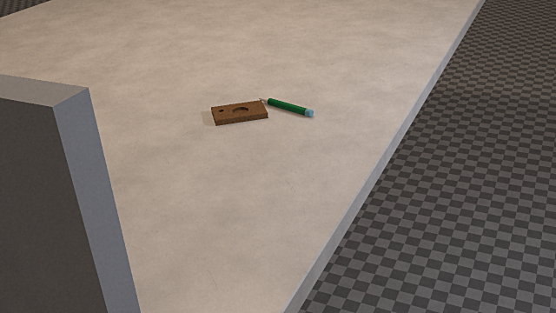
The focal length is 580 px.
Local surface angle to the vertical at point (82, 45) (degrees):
90°
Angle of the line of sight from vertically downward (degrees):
61°
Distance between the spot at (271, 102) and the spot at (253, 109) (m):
0.036 m
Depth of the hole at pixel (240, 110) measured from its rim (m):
0.005 m
